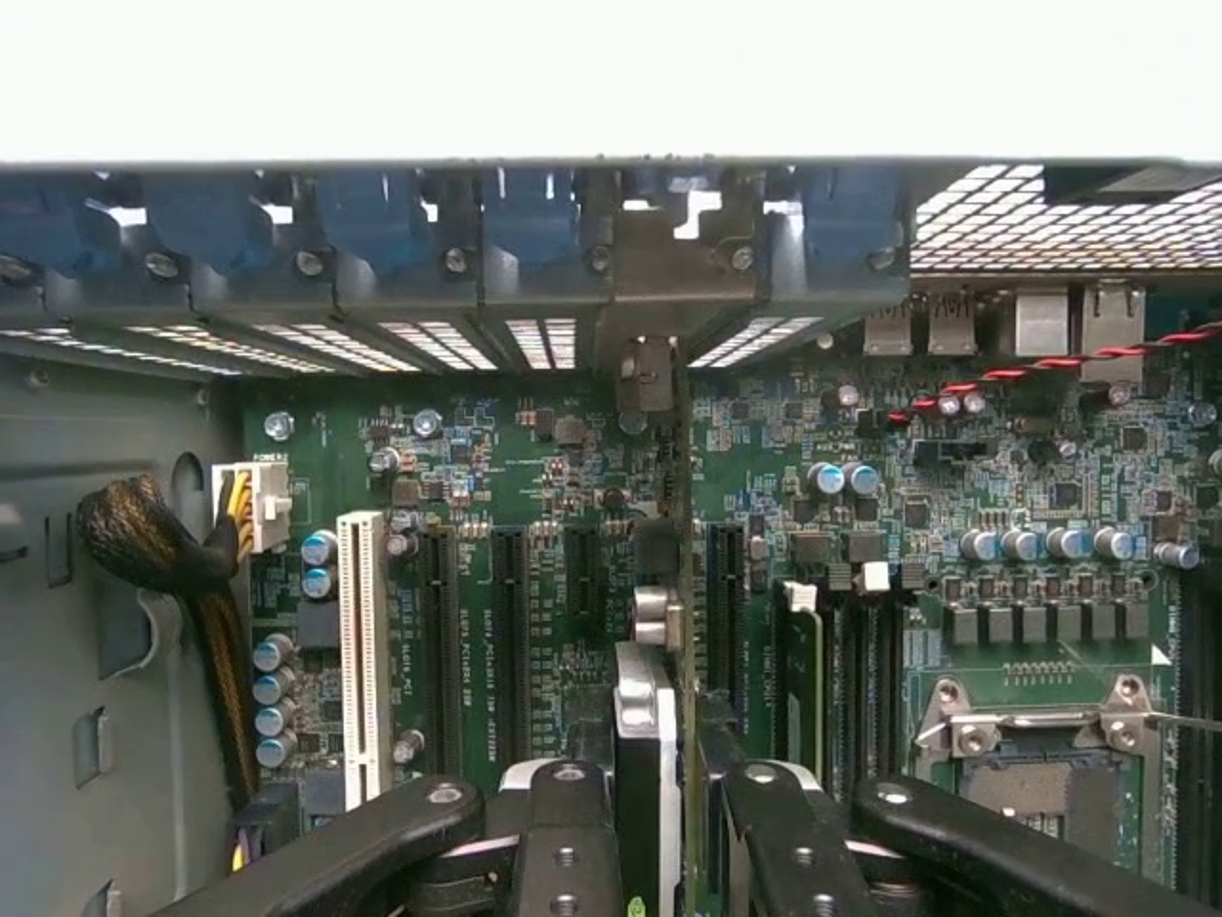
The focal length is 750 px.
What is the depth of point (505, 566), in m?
0.209
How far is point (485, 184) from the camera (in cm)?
9.5
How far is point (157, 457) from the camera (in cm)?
18.1
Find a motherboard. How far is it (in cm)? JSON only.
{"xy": [936, 581], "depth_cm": 22.2}
